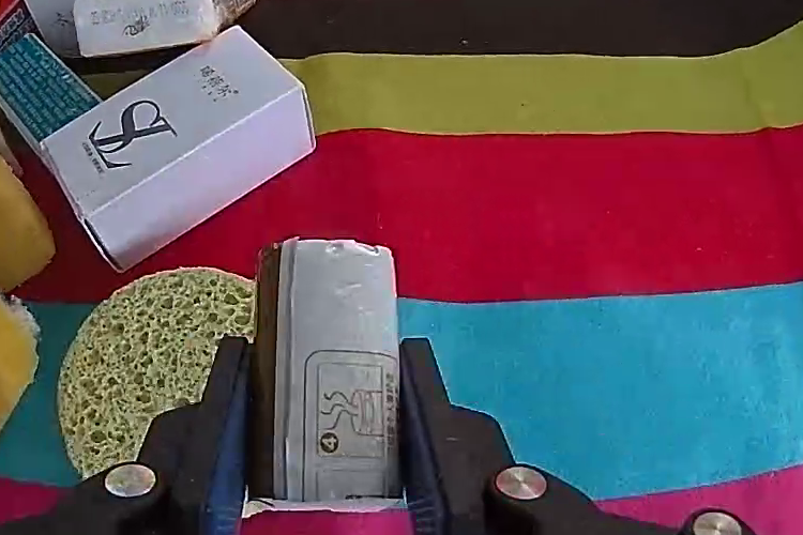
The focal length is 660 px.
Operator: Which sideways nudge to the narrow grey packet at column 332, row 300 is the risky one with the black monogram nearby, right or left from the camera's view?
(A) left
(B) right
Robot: A
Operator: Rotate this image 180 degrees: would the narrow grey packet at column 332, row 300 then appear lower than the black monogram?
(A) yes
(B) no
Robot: B
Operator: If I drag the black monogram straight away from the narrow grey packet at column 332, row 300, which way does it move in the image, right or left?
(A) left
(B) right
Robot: A
